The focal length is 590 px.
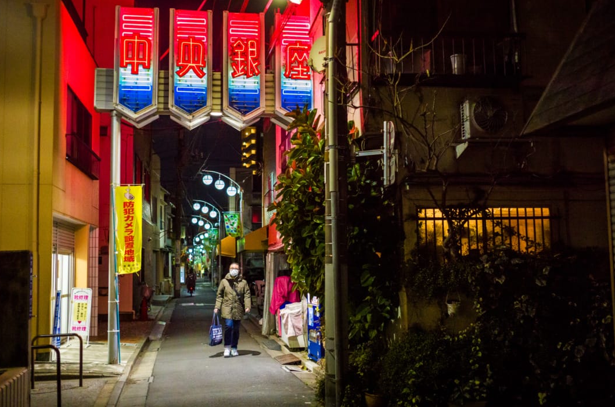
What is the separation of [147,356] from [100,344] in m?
2.15

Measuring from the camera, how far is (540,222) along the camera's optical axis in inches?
419

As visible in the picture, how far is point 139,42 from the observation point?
14316 millimetres

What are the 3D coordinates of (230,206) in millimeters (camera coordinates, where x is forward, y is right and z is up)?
(55449, -7276, -274)

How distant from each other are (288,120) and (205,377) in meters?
6.86

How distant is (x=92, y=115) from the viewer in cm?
1895

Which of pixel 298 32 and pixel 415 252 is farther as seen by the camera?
pixel 298 32

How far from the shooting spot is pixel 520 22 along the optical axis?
11.6 meters

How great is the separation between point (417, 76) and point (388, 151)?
1539 mm

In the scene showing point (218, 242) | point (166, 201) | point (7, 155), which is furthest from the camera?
point (166, 201)

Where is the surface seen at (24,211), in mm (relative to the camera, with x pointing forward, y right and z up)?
(13515, -6523, -187)

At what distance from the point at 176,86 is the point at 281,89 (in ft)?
8.40

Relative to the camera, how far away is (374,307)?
10.2 meters

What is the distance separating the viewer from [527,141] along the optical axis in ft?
35.2

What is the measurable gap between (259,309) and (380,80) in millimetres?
19408

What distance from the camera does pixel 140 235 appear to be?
49.5 ft

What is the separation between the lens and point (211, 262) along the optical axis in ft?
234

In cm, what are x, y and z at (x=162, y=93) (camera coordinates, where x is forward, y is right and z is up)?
(1436, -355, 269)

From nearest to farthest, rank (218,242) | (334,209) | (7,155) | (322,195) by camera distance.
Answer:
1. (334,209)
2. (322,195)
3. (7,155)
4. (218,242)

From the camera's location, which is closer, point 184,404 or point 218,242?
point 184,404

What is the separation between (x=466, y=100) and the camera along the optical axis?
10836 mm

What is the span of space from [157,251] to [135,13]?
1231 inches

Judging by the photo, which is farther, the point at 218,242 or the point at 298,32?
the point at 218,242
